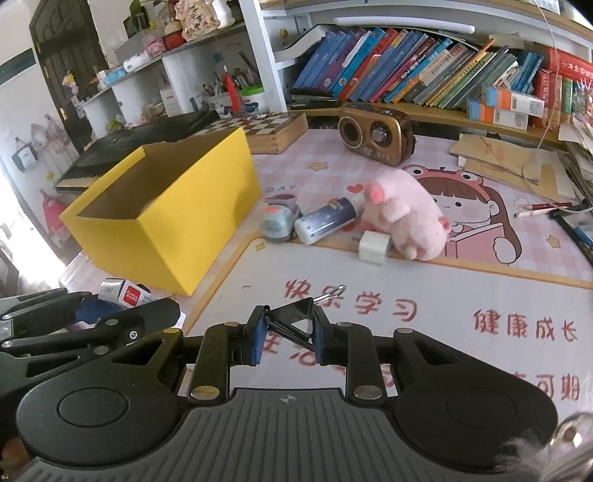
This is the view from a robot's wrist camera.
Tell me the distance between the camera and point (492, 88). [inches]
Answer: 14.8 inches.
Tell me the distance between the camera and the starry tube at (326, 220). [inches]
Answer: 12.5 inches.
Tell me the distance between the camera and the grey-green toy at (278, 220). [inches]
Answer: 12.9 inches.
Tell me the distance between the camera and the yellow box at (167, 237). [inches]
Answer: 10.6 inches.
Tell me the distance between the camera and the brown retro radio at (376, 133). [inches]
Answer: 15.8 inches.
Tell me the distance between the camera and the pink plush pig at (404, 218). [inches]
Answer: 10.2 inches.
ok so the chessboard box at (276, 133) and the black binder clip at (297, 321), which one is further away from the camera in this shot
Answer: The chessboard box.
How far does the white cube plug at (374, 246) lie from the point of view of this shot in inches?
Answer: 11.0 inches.
